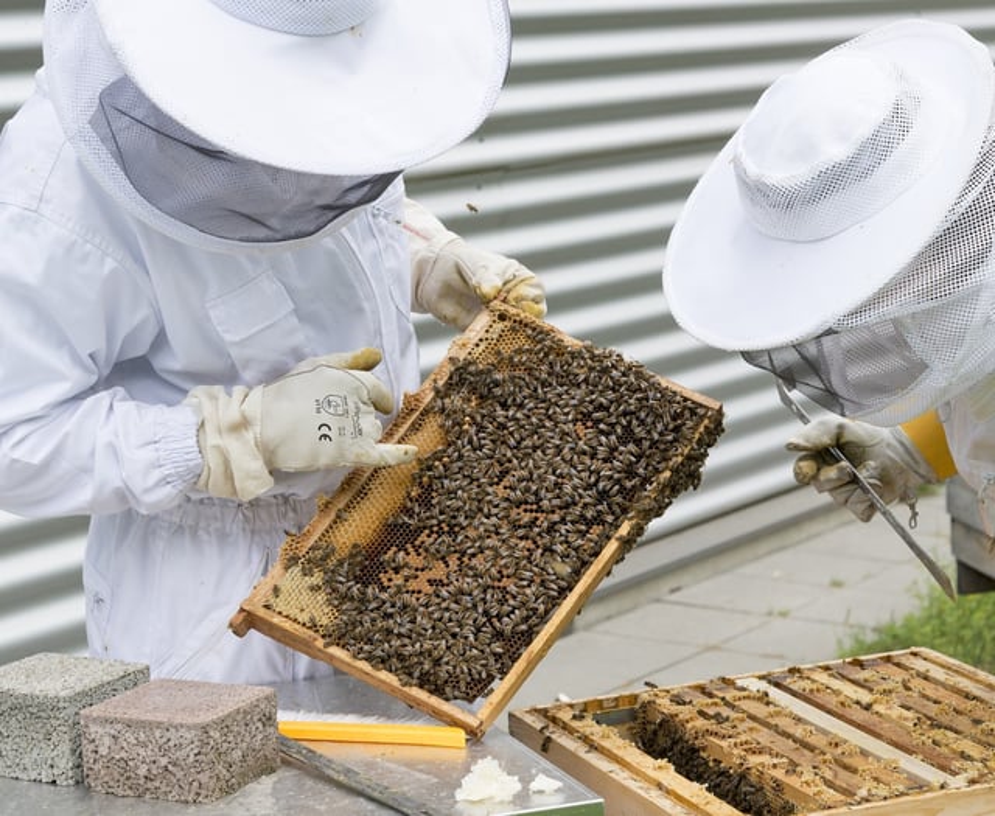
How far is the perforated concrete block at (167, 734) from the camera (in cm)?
218.8
